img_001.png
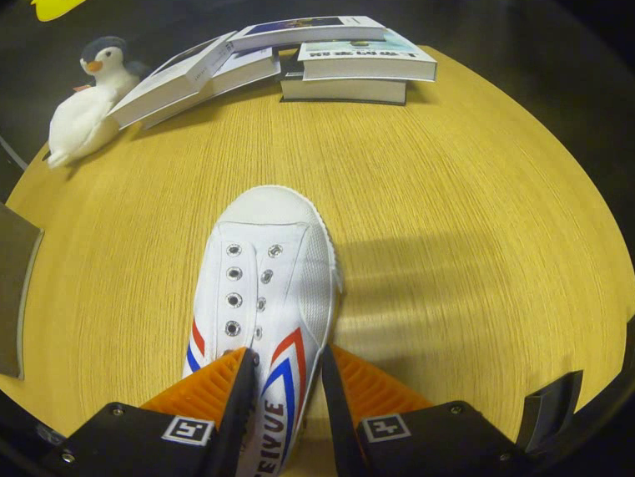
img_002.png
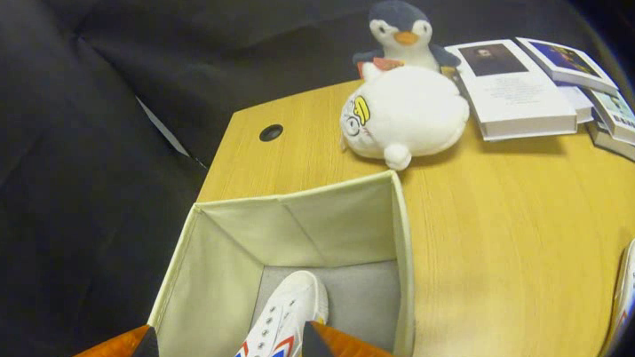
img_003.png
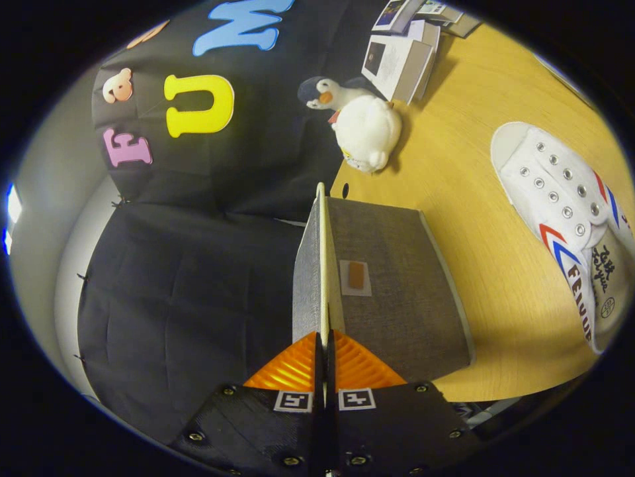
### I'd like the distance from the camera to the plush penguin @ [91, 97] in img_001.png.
0.276 m

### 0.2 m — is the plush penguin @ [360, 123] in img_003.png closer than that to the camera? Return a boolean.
False

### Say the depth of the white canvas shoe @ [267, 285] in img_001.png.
0.143 m

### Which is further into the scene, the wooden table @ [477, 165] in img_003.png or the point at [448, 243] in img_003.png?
The point at [448, 243] in img_003.png

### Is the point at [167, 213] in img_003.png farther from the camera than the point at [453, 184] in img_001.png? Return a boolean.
True

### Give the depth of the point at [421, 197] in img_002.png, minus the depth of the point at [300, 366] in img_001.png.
0.259 m

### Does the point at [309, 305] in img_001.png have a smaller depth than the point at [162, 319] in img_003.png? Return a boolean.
True

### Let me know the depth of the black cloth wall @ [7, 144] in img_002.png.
0.381 m

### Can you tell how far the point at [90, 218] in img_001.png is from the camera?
0.260 m

